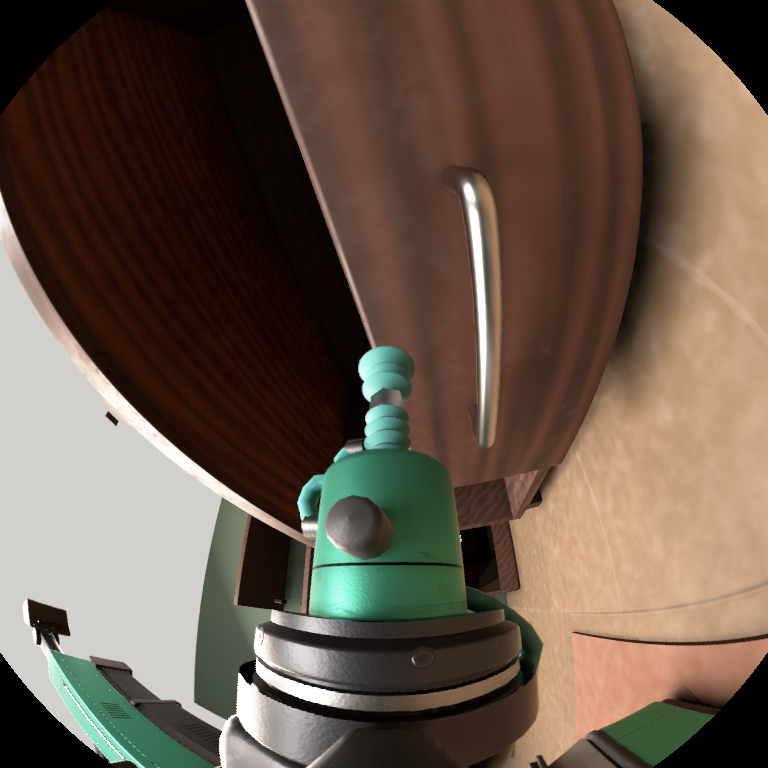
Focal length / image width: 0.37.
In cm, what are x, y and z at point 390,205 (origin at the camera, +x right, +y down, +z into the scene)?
(0.4, -10.6, 14.4)

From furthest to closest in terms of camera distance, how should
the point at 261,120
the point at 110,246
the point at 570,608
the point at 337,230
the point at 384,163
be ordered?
the point at 261,120
the point at 570,608
the point at 110,246
the point at 337,230
the point at 384,163

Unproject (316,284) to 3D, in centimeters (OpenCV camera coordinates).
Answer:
(-30.9, -45.6, 121.5)

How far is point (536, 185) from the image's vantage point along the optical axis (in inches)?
5.02

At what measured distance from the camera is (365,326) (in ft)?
0.688

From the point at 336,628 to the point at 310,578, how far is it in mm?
2065

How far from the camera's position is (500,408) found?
0.916 feet

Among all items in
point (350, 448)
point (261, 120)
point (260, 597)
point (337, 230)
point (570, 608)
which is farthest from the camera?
point (260, 597)

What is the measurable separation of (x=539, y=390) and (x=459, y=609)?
10.27 inches

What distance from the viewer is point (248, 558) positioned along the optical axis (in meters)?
1.767

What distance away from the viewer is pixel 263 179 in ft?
2.783

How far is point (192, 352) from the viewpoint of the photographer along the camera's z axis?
21.31 inches

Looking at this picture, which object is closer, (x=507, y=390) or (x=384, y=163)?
(x=384, y=163)

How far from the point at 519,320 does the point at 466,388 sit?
0.083 meters

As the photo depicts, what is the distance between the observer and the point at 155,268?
0.430 m

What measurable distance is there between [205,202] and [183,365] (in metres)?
0.496

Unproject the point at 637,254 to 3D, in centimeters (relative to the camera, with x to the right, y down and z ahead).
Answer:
(37.9, -19.4, 26.8)

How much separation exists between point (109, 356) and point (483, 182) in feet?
1.858

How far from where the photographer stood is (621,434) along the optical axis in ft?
1.319

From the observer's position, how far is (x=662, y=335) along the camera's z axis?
0.261 m

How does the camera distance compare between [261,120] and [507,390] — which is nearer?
[507,390]

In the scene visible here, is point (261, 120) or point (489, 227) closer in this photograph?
point (489, 227)

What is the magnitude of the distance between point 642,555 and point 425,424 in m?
0.514
